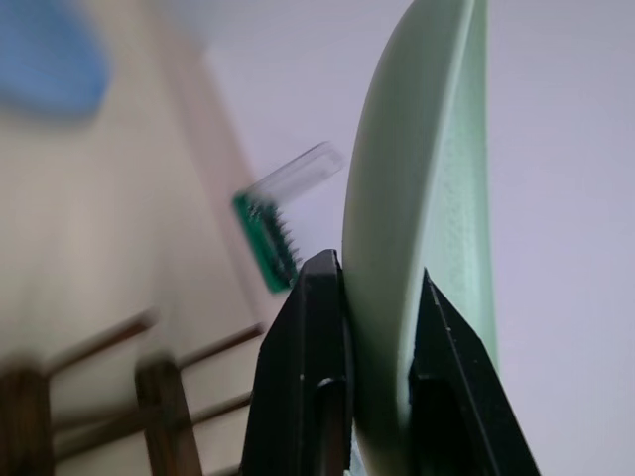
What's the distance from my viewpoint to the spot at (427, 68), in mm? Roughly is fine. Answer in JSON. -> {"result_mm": 65}
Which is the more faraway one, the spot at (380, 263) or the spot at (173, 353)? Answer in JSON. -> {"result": "spot at (173, 353)"}
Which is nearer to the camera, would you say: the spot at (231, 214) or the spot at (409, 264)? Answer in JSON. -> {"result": "spot at (409, 264)"}
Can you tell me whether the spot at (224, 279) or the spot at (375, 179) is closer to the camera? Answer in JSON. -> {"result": "spot at (375, 179)"}
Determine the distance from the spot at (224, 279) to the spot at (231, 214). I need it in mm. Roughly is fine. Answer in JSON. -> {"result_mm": 146}
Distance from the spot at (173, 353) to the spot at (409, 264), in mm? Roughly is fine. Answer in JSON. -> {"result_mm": 301}
